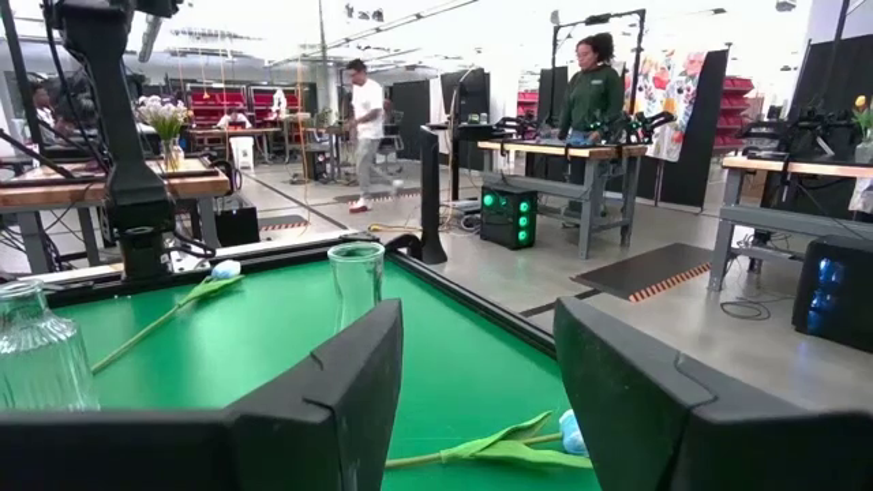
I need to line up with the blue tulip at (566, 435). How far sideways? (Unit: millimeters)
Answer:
right 86 mm
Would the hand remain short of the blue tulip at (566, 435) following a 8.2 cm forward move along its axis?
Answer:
yes
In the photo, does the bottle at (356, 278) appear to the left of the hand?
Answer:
yes
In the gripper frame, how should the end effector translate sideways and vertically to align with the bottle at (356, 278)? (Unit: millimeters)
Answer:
left 72 mm, down 92 mm
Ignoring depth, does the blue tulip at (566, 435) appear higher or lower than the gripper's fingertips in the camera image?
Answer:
lower
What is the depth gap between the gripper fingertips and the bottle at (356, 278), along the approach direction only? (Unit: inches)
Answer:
about 8.6 in
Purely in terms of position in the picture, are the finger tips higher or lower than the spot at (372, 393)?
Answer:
higher
